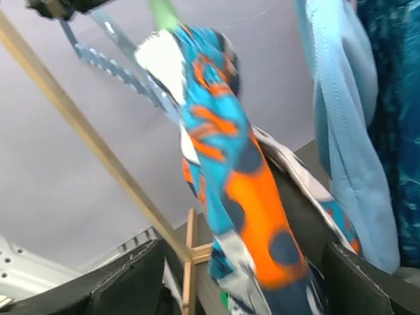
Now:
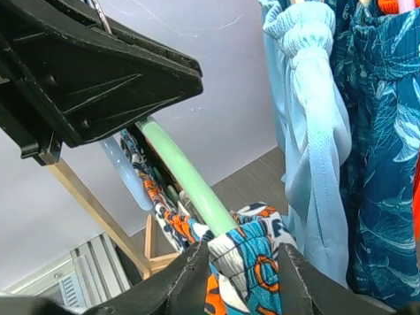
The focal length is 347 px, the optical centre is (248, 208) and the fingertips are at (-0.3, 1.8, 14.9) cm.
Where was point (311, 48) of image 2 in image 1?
out of view
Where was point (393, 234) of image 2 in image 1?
out of view
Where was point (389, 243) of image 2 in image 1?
out of view
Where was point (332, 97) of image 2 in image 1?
[339, 4]
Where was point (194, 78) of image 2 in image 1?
out of view
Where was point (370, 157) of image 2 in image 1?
[403, 88]
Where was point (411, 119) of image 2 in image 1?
out of view
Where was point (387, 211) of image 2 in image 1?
out of view
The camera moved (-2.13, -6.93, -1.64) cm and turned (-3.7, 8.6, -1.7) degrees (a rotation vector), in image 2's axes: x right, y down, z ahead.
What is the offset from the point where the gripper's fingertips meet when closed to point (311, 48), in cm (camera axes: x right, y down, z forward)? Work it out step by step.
Match in image 1: out of view, so can't triangulate
Depth ≈ 24.9 cm
Right of the camera = (x − centre x) × depth / focal length = (311 − 248) × 24.9 / 347 = 4.5 cm
Down from the camera = (y − centre y) × depth / focal length = (48 − 208) × 24.9 / 347 = -11.5 cm
Offset = (right, down, depth) − fingertips = (4.5, -11.5, 24.9) − (-0.3, 1.8, 14.9) = (4.8, -13.3, 10.0) cm
If I closed now, would that point be between the fingertips? no
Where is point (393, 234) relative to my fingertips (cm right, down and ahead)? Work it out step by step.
Match in image 1: out of view, so can't triangulate
Depth ≈ 34.0 cm
Right of the camera = (x − centre x) × depth / focal length = (393 − 248) × 34.0 / 347 = 14.2 cm
Down from the camera = (y − centre y) × depth / focal length = (234 − 208) × 34.0 / 347 = 2.5 cm
Offset = (right, down, depth) − fingertips = (14.2, 2.5, 34.0) − (-0.3, 1.8, 14.9) = (14.5, 0.7, 19.1) cm
If I closed now, would that point be between the fingertips? no
